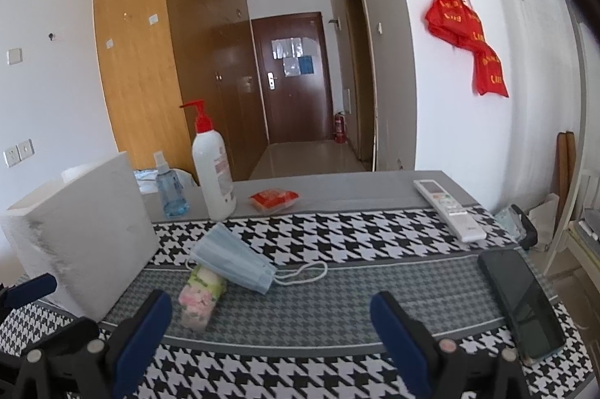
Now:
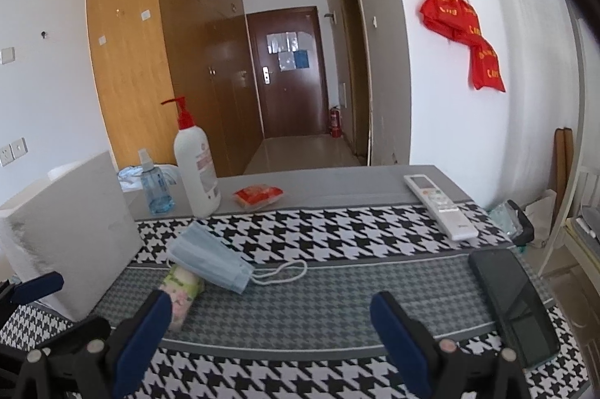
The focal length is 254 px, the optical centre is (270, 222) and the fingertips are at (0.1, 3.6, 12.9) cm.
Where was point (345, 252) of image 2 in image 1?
[362, 254]
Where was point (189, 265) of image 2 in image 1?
[214, 266]
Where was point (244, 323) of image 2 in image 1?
[268, 322]
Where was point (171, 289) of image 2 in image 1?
[195, 290]
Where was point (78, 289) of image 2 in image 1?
[96, 290]
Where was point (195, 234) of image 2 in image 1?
[219, 235]
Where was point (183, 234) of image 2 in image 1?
[208, 236]
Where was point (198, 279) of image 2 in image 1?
[221, 280]
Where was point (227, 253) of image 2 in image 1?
[250, 254]
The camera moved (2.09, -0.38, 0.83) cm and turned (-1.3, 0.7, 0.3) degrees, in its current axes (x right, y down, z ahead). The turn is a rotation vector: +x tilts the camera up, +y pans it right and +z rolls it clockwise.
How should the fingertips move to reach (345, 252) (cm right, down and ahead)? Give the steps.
In image 1: (362, 254)
Lens distortion: too large to triangulate
Depth by eye ~ 29.1 cm
Right of the camera ~ 8.9 cm
Down from the camera ~ 3.7 cm
Offset = (right, down, depth) - fingertips = (8.9, 3.7, 29.1) - (0.1, 3.6, 12.9) = (8.8, 0.1, 16.2) cm
Would closing now pinch that exact spot? no
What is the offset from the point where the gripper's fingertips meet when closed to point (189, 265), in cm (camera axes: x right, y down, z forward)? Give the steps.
In image 1: (214, 266)
Lens distortion: too large to triangulate
Depth by eye ~ 24.3 cm
Right of the camera ~ -8.1 cm
Down from the camera ~ 4.3 cm
Offset = (right, down, depth) - fingertips = (-8.1, 4.3, 24.3) - (0.1, 3.6, 12.9) = (-8.2, 0.7, 11.4) cm
Would closing now pinch that exact spot? no
